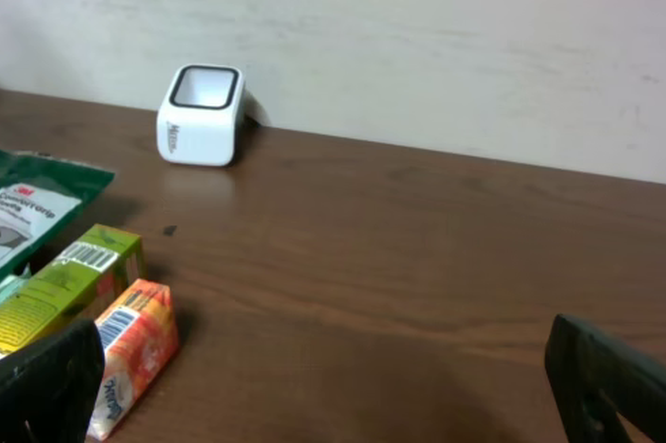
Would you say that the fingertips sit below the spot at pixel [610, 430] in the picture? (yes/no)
No
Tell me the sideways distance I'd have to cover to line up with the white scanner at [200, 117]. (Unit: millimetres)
132 left
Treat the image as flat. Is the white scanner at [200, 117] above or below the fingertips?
Above
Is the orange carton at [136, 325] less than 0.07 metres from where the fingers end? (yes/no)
No
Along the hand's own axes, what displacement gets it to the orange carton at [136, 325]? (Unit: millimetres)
100 left; 92 down; 116 forward
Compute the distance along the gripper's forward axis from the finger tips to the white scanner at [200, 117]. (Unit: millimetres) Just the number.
405
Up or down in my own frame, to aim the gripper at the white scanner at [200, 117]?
down
